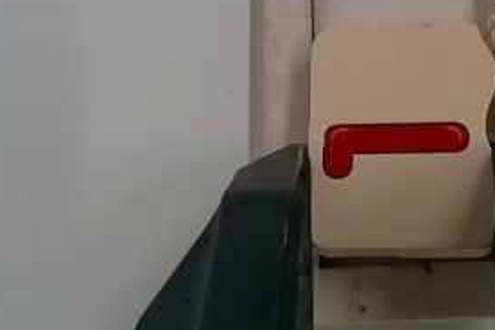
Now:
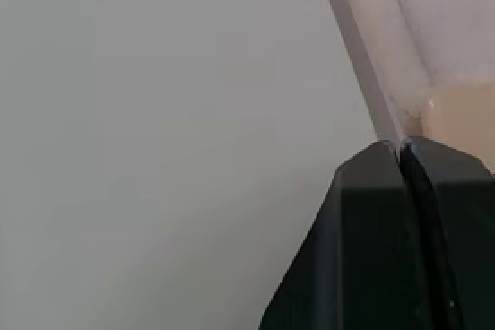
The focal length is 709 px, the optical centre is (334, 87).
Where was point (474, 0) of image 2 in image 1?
out of view
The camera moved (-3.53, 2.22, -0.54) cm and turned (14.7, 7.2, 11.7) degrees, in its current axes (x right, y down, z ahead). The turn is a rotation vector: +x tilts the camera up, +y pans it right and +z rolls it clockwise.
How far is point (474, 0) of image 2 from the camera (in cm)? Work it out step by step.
In image 1: out of view, so can't triangulate
Depth by eye ≈ 13.6 cm
